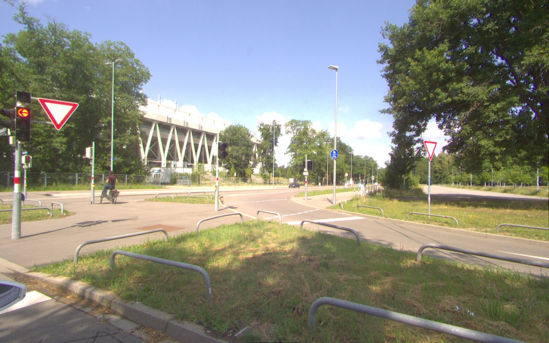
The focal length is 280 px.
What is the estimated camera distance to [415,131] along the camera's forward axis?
56.5 ft

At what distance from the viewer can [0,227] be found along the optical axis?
8.11 metres

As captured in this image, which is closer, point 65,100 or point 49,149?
point 65,100

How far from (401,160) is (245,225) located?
27.7 m

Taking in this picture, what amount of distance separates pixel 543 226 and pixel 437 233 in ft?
11.9

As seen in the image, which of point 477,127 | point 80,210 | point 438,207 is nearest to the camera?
point 80,210

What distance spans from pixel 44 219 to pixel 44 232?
2390mm

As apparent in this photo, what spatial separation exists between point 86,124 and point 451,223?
158ft

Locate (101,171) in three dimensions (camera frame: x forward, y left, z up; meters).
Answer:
(42.36, 26.23, 0.69)

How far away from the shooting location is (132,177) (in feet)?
152

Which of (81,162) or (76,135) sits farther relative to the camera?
(81,162)

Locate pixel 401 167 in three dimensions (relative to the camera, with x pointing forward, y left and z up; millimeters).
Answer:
(31981, -14448, 990)

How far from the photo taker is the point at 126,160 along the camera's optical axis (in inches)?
1798

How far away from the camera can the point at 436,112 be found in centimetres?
1822

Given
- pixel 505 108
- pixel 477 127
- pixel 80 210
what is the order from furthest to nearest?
pixel 477 127, pixel 505 108, pixel 80 210

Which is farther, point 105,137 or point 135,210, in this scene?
point 105,137

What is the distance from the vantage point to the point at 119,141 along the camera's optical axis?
43394mm

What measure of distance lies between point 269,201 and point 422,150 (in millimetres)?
10957

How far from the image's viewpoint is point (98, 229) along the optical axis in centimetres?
805

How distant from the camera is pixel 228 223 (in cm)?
935

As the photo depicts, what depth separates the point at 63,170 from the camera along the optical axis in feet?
125

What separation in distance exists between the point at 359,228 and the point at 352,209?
602 cm

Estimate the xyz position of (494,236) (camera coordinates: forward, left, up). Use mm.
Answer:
(8123, -6362, -1654)
